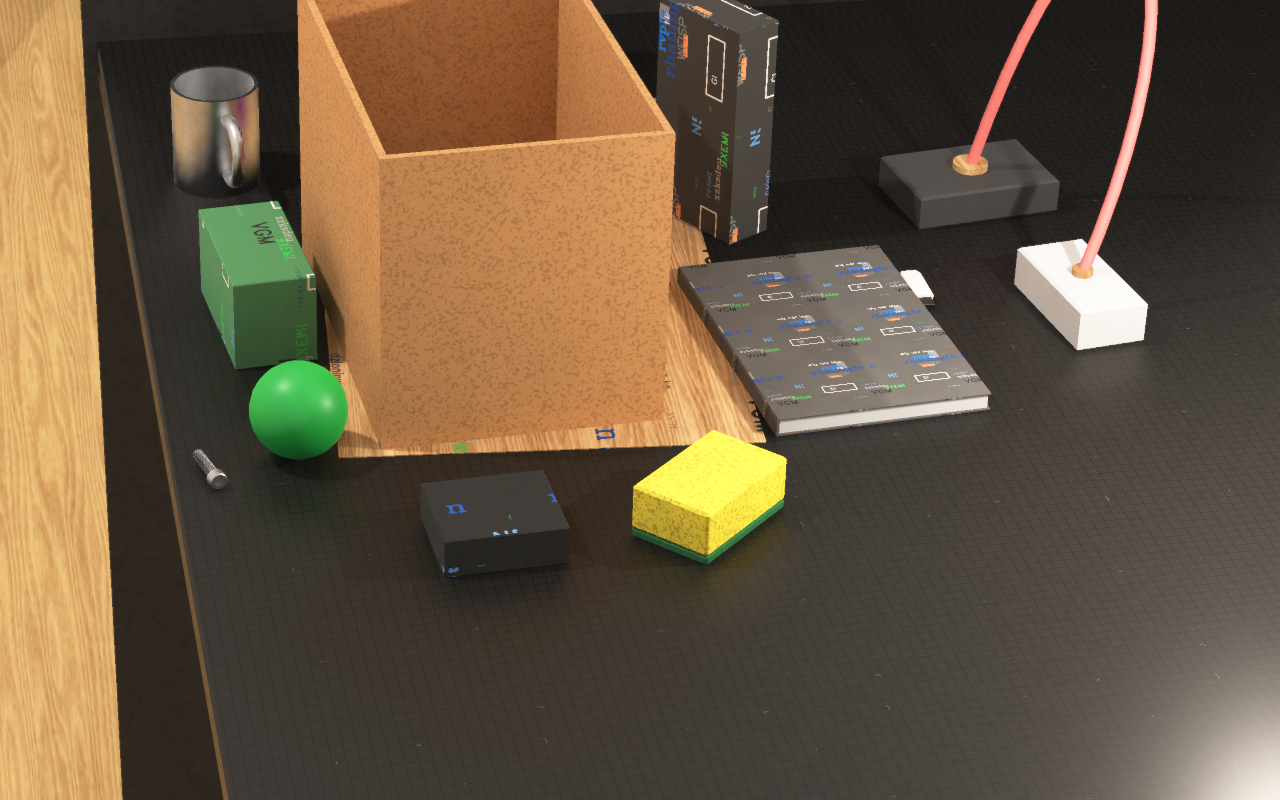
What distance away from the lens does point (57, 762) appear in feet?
11.103

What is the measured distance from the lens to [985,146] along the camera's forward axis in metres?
2.705

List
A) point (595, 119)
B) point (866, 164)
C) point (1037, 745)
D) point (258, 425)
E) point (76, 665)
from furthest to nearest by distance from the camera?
point (76, 665)
point (866, 164)
point (595, 119)
point (258, 425)
point (1037, 745)

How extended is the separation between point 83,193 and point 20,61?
43.4 cm

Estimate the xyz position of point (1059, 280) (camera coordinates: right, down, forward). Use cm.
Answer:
(30.8, -8.8, 250.0)

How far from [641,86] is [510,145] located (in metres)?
0.131

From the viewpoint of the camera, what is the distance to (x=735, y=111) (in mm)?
2546

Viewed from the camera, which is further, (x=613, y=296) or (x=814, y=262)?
(x=814, y=262)

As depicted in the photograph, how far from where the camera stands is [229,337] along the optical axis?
7.933 feet

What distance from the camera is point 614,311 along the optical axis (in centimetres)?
231.6

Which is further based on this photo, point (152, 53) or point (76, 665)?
point (76, 665)

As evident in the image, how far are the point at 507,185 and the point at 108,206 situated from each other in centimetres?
81.6

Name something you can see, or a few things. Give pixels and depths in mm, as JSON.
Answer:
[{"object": "box", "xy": [494, 523], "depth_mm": 2194}]

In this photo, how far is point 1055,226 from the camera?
265.0 centimetres

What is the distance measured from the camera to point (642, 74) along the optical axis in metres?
2.870

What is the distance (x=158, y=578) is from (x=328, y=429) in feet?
3.069

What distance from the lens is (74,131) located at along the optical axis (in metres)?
4.629

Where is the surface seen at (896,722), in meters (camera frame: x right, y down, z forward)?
(0.156, 0.196, 2.065)
